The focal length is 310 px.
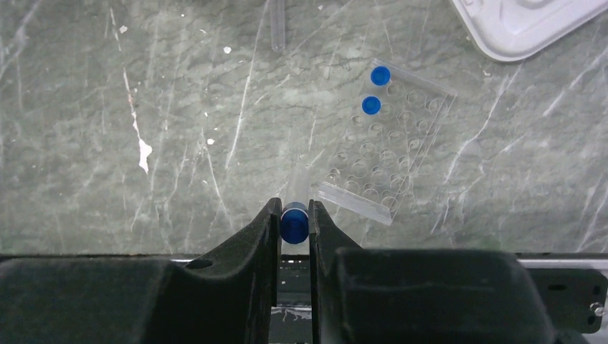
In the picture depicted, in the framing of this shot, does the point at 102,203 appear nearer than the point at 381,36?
No

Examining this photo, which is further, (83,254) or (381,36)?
(83,254)

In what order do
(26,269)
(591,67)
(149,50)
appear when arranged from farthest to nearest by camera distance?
(149,50), (591,67), (26,269)

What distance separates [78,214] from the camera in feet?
1.254

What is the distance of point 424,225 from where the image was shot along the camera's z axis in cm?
32.1

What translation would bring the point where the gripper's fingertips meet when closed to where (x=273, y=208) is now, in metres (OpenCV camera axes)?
(-0.009, -0.002, -0.018)

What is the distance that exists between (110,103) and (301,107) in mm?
213

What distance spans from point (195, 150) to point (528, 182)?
0.338m

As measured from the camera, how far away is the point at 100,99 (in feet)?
1.108

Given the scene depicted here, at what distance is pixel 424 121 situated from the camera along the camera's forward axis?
29.3 centimetres

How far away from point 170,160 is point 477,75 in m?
0.322

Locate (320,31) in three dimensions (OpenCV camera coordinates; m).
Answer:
(0.010, -0.129, 0.288)

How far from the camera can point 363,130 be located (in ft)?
0.999

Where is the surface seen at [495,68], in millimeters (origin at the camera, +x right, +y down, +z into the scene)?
(166, -91, 274)

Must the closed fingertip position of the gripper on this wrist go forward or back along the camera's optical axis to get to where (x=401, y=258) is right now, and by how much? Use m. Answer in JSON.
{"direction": "back", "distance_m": 0.115}

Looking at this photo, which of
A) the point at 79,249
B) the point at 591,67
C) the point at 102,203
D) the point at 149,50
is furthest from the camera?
the point at 79,249

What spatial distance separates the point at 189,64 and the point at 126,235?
0.736ft

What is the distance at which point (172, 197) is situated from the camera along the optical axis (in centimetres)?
35.6

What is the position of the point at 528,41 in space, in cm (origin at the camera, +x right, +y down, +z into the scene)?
(17.9, -10.6, 25.2)

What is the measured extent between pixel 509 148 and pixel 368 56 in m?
0.158

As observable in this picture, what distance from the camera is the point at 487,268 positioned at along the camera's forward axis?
3.4cm

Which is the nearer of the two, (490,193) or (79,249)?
(490,193)

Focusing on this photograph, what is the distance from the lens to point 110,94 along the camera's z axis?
334 mm

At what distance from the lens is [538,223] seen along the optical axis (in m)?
0.304

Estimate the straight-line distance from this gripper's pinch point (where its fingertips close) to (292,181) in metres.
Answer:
0.181

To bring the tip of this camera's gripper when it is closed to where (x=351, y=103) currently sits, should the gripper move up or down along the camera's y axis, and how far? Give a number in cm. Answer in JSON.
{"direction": "up", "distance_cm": 8.3}

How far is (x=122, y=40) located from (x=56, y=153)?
164 millimetres
